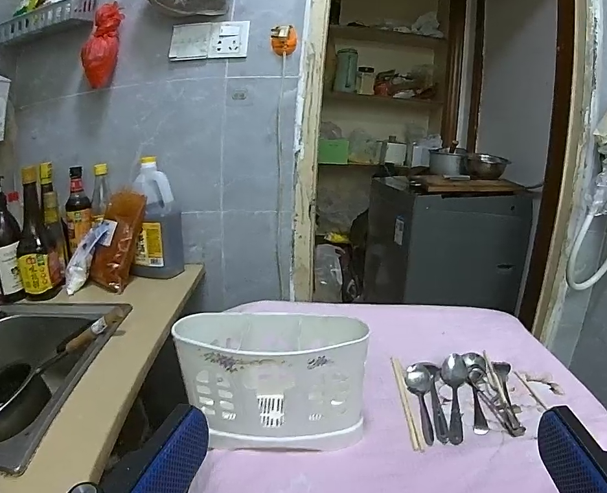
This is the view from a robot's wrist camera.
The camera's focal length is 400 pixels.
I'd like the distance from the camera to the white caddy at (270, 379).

The white caddy at (270, 379) sits 33.9 cm from the camera.

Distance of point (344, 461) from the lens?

By my estimate, point (344, 461) is 35.2 cm from the camera.

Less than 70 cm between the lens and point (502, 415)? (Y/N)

Y

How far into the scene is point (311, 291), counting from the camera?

Point (311, 291) sits 97.4 cm from the camera.

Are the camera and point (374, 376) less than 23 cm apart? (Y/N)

N

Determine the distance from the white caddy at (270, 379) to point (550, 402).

The vector from the white caddy at (270, 379) to point (550, 402) has a length of 36.1 cm.

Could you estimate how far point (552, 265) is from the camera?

The image puts point (552, 265) at a depth of 96.4 cm.

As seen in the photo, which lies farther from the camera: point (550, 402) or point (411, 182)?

Of point (550, 402) and point (411, 182), the one with the larger depth is point (411, 182).

